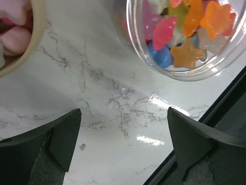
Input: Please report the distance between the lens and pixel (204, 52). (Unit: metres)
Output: around 0.101 metres
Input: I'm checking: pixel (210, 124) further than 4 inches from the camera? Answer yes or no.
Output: yes
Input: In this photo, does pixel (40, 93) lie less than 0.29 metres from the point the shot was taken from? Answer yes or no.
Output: yes
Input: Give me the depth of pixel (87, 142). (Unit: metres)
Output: around 0.180 metres
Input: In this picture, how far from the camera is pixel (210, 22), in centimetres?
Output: around 9.3 centimetres
